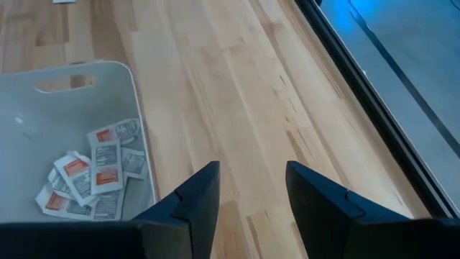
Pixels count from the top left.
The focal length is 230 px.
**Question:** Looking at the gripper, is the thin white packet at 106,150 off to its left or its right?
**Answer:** left

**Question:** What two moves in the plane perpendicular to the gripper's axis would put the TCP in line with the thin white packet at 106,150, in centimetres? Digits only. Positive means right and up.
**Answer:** -16.3, -6.4

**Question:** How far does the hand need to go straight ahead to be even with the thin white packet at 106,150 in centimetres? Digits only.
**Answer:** 15.0

